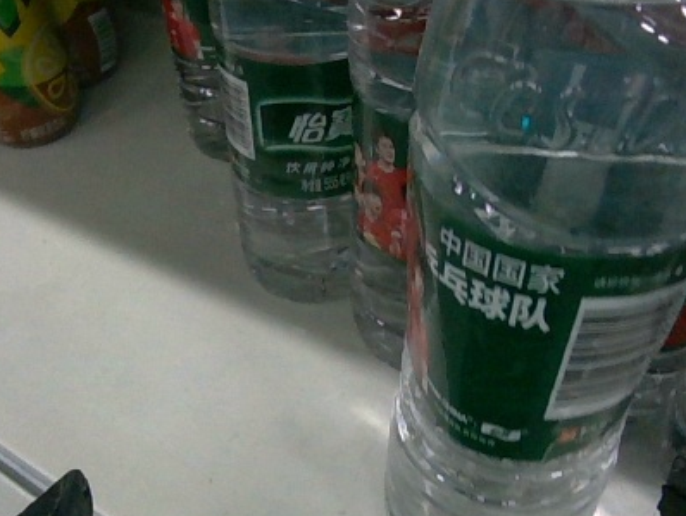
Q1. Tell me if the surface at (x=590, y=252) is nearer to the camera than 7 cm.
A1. Nope

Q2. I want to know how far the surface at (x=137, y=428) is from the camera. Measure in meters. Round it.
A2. It's roughly 0.26 m from the lens.

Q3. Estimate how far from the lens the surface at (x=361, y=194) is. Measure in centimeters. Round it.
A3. The camera is 23 cm from the surface at (x=361, y=194).

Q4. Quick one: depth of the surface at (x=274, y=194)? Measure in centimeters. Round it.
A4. Estimated at 27 cm.

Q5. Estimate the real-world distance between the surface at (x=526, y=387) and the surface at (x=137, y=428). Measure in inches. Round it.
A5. The distance is about 7 in.

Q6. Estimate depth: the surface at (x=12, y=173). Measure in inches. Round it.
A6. The depth is 15 in.

